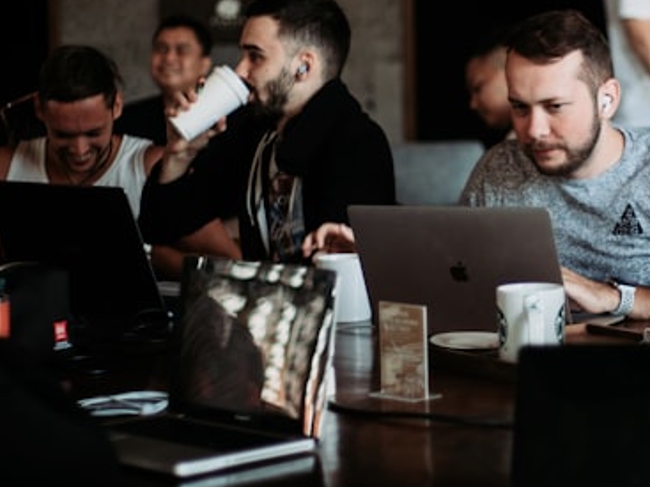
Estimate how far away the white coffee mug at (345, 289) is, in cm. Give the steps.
Edges: (334, 253), (356, 325)
Actual span ~ 14.5 cm
Apparent span = sqrt((356 - 334)**2 + (325 - 253)**2) = 75 px
Focal length ~ 1720 px
Distance = focal length * actual span / apparent span = 1720 * 14.5 / 75 = 332.5 cm
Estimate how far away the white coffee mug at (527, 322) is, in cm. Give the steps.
Edges: (513, 283), (513, 362)
Actual span ~ 12.7 cm
Apparent span = 362 - 283 = 79 px
Distance = focal length * actual span / apparent span = 1720 * 12.7 / 79 = 276.5 cm
